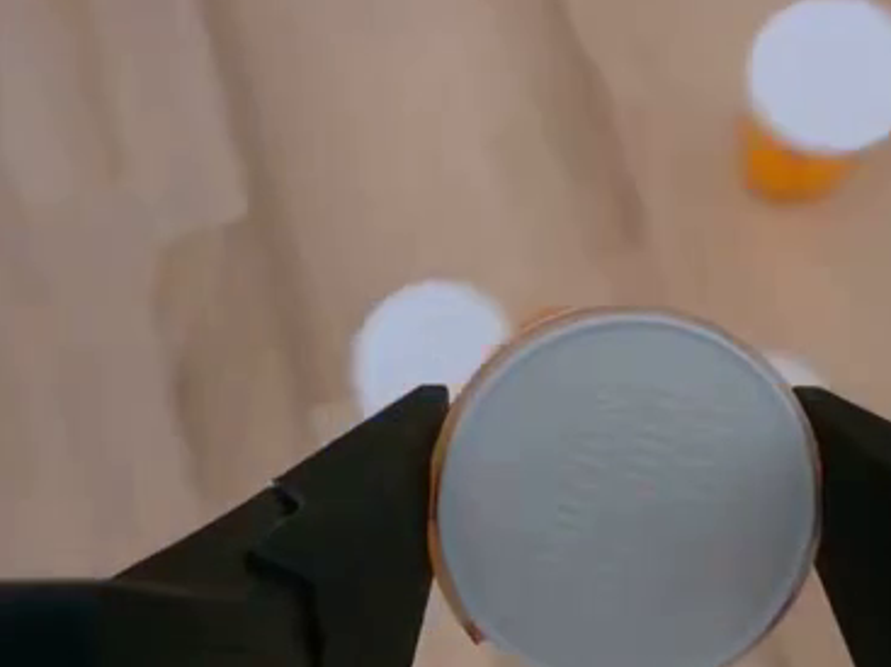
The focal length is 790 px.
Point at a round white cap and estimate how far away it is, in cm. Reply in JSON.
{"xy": [625, 508], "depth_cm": 9.1}
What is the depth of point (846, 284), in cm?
26.8
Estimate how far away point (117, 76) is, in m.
0.316
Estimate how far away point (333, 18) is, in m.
0.315
